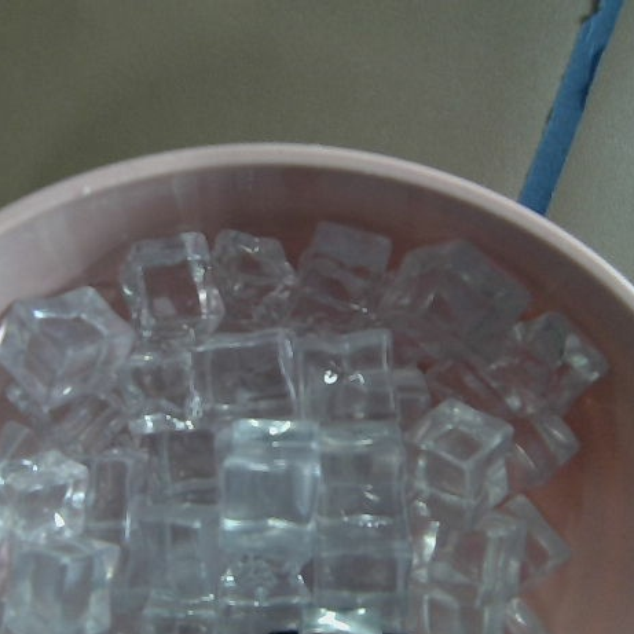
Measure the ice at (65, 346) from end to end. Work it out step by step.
Physical size ≈ 3.0 cm
Edges: (20, 301), (107, 388)
Size in the image = √((107 − 20)² + (388 − 301)²) = 123 px
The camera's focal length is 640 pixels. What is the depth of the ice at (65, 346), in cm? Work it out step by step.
Depth = focal length × physical size ÷ size in the image = 640 × 3.0 ÷ 123 = 15.6 cm
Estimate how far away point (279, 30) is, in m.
0.199
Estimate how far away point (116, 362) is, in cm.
16.1
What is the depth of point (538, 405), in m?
0.149
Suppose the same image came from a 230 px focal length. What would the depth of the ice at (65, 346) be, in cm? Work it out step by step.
Depth = focal length × physical size ÷ size in the image = 230 × 3.0 ÷ 123 = 5.6 cm
